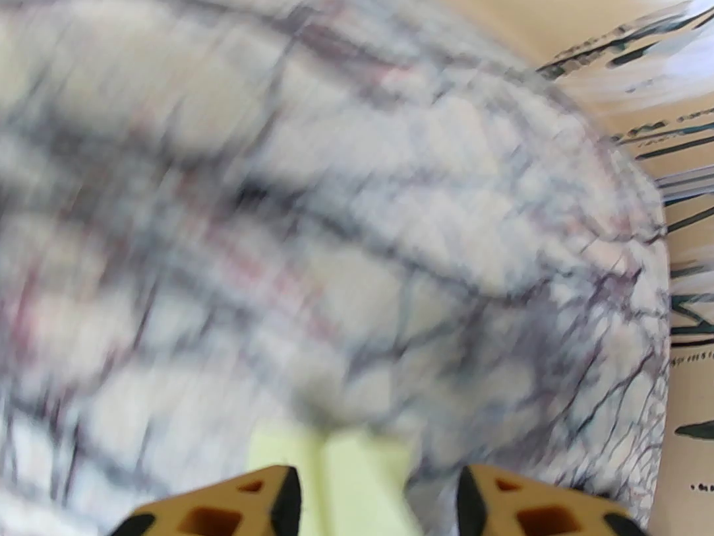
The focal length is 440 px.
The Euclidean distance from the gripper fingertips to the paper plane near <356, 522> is 0.156 m.
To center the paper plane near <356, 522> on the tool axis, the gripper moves 0.005 m to the left and 0.142 m down.
